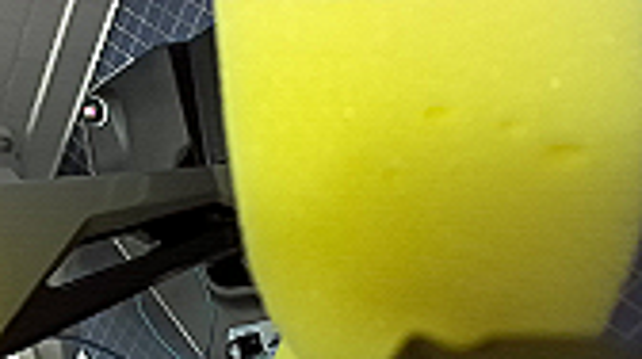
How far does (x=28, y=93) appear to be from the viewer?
858mm

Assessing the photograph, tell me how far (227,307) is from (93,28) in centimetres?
89.4

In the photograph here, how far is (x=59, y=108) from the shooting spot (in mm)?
954

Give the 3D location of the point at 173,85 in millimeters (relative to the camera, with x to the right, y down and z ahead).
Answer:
(-222, -156, 535)

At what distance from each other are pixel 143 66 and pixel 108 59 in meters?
0.54

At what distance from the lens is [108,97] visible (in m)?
0.59

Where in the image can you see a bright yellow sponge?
(429, 173)

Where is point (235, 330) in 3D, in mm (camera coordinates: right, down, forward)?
(-110, 212, 476)

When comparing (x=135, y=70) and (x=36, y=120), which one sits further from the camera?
(x=36, y=120)

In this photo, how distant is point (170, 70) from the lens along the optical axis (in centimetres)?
53.8

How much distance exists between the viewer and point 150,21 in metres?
0.91

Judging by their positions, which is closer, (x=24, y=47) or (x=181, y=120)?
(x=181, y=120)

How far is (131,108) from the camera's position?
57.2 cm

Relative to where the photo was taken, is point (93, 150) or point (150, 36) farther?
point (150, 36)

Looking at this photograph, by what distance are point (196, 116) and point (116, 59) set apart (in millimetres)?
597

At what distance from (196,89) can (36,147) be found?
0.71m

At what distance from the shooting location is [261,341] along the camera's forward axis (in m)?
0.46

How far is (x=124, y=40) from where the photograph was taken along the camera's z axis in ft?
3.11
